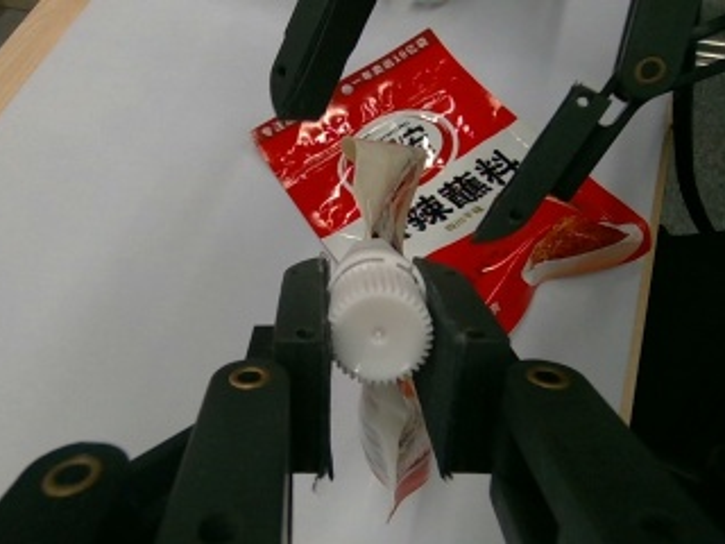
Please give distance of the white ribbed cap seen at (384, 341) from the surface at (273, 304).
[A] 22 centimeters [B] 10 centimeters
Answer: [A]
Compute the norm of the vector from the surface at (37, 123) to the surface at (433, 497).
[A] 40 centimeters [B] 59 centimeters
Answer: [A]
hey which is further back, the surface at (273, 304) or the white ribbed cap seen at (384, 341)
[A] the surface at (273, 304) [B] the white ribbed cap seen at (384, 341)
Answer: [A]
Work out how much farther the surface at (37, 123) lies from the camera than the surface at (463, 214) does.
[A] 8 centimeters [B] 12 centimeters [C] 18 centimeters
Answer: [A]
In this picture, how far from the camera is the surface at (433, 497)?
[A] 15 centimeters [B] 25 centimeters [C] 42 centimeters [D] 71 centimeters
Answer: [B]
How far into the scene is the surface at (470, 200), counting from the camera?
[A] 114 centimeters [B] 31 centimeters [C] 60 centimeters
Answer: [B]
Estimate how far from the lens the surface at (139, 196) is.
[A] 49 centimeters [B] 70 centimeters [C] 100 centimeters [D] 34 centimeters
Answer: [D]
